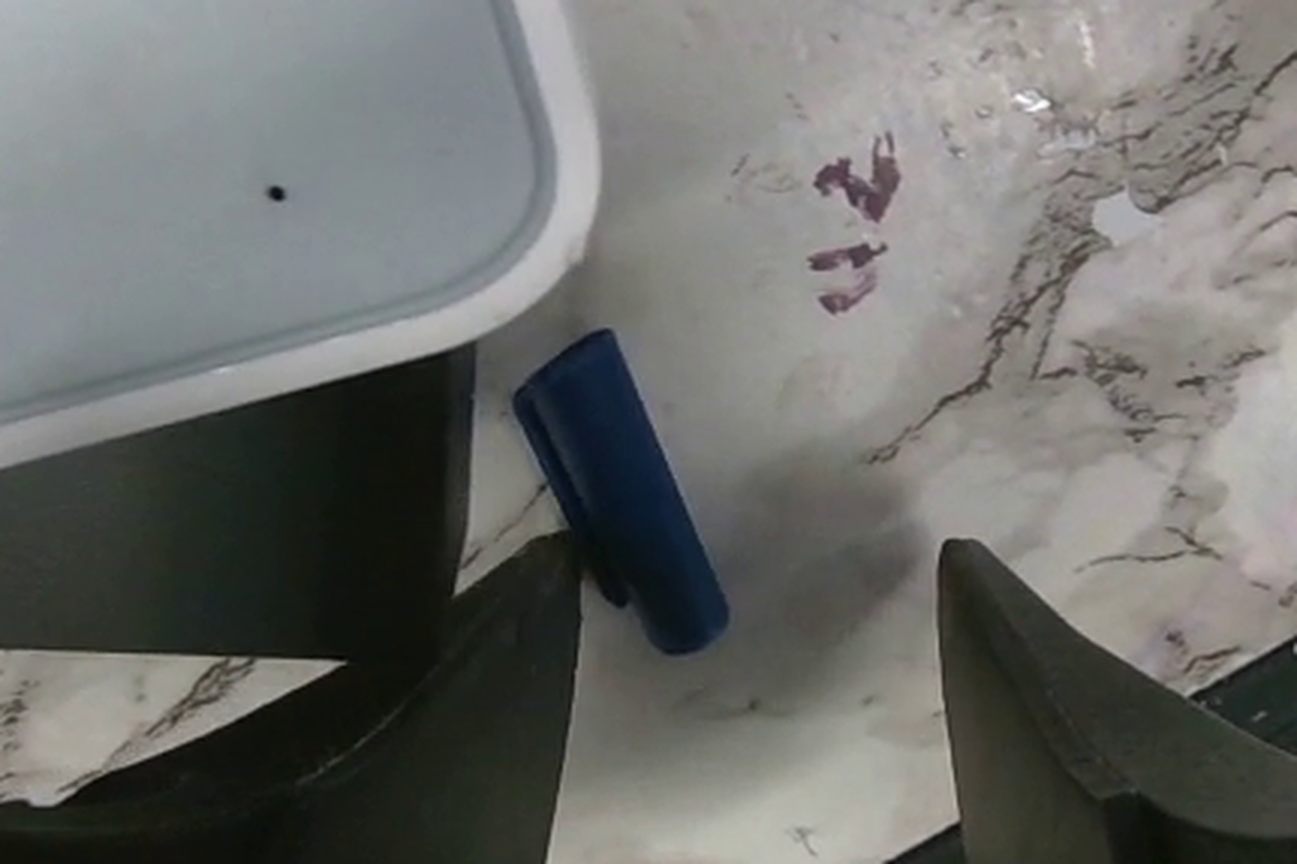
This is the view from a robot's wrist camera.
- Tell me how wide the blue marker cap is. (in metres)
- Maybe 0.015 metres.
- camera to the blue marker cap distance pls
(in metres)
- 0.140 metres from the camera.
